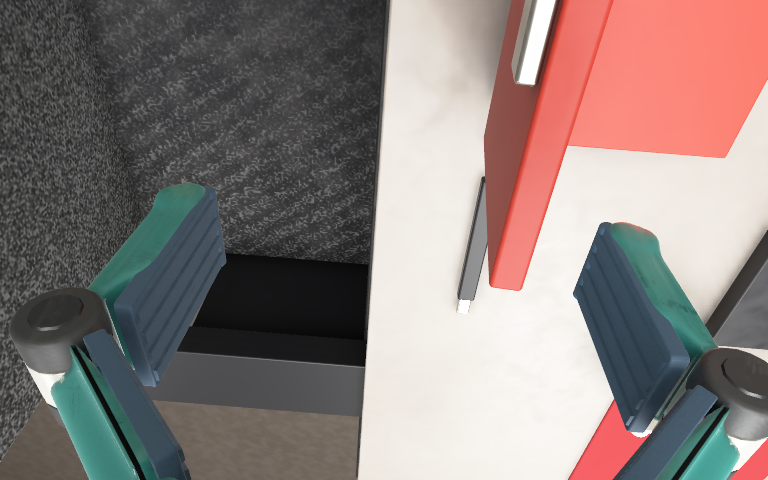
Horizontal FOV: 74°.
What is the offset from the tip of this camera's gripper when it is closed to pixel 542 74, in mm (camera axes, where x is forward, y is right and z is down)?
(25, 45, -52)

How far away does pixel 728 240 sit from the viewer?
0.435m

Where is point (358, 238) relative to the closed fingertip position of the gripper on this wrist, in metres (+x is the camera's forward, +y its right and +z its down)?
(0.583, -0.041, -0.002)

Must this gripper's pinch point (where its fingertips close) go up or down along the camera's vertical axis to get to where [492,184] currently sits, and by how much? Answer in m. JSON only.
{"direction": "up", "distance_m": 0.027}

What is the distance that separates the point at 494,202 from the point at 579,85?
0.260ft

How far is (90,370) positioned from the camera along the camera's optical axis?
83 millimetres

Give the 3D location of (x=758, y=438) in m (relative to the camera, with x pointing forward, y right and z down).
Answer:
(0.087, 0.064, 0.034)

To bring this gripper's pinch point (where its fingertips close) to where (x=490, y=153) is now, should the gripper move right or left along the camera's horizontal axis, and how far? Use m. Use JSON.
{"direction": "right", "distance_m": 0.052}

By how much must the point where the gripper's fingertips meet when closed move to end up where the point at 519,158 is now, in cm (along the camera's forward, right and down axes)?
(4.6, 4.3, -2.9)

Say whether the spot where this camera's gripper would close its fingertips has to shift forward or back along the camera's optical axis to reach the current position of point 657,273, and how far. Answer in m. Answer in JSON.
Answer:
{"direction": "back", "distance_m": 0.025}

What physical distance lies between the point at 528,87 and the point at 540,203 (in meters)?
0.042

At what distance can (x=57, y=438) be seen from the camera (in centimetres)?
211.3

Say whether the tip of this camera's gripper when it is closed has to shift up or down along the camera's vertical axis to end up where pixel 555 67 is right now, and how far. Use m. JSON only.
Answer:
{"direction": "up", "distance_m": 0.053}

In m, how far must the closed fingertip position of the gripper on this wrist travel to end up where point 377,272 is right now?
0.342

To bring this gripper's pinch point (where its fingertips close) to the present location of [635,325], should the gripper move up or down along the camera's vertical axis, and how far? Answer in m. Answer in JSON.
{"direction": "down", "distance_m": 0.018}

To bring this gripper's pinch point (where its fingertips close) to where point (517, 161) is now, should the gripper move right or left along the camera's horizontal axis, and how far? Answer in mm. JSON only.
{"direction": "right", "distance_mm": 43}

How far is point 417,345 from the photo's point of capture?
21.12 inches

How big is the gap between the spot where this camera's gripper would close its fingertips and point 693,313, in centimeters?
6.8

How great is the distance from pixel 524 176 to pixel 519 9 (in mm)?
101

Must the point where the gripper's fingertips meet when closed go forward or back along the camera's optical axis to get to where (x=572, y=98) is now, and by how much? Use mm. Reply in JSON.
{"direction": "forward", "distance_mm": 25}
